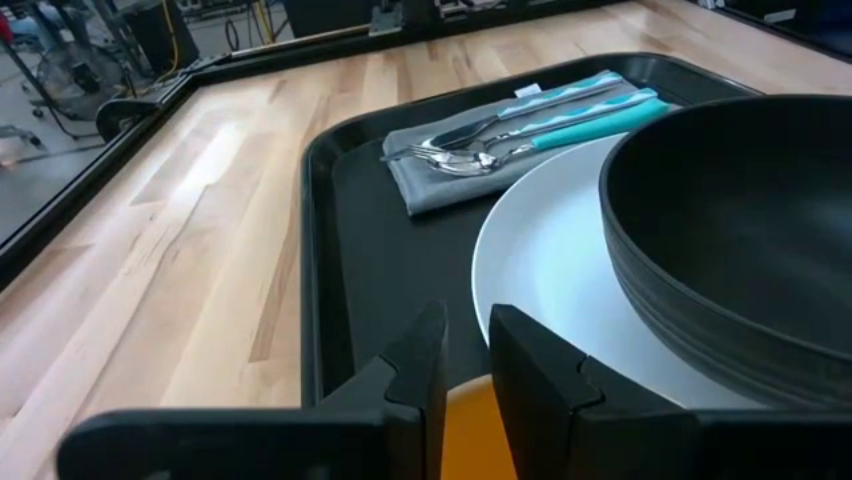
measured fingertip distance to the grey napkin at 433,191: 0.167 metres
